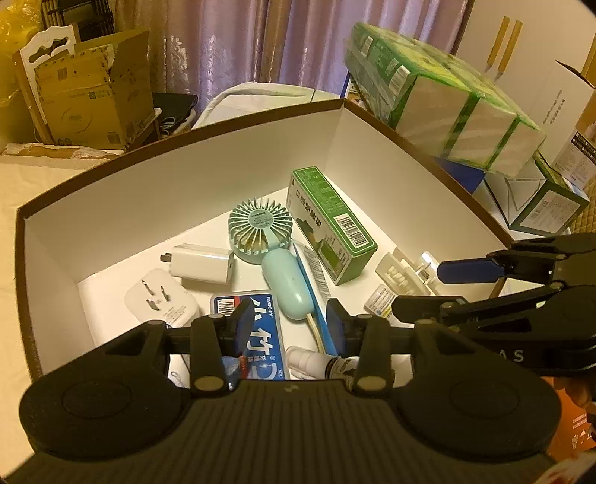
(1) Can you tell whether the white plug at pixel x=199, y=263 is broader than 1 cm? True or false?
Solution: True.
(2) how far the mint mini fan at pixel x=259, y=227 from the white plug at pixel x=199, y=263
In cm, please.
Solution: 6.7
